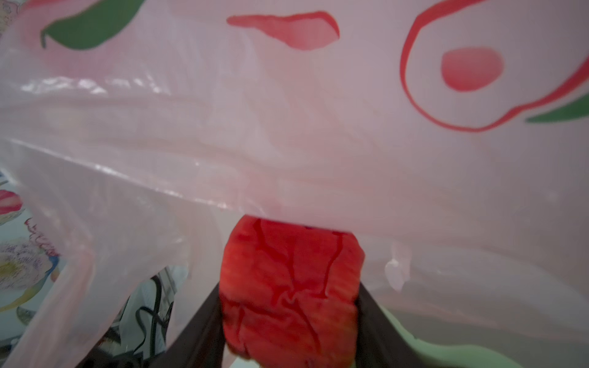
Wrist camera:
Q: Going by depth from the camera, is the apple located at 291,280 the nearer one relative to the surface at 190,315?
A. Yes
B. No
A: A. Yes
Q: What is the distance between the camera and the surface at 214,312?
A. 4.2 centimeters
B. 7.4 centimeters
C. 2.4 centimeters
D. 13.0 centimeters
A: B. 7.4 centimeters
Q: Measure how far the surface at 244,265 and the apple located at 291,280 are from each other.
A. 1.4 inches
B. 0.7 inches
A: B. 0.7 inches
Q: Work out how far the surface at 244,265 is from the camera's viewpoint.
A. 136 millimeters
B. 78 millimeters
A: B. 78 millimeters
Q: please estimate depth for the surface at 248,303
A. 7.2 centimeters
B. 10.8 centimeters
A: A. 7.2 centimeters
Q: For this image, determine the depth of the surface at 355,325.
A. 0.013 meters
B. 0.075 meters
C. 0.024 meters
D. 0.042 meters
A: B. 0.075 meters
